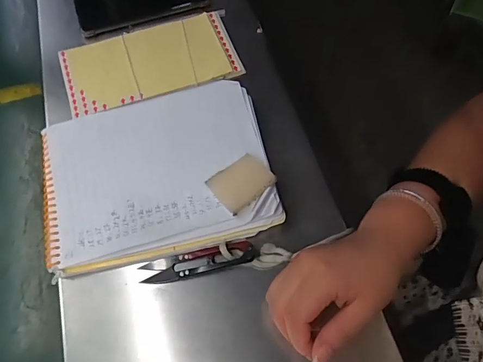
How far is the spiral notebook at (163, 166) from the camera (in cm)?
36.3
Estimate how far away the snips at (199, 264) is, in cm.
33.4
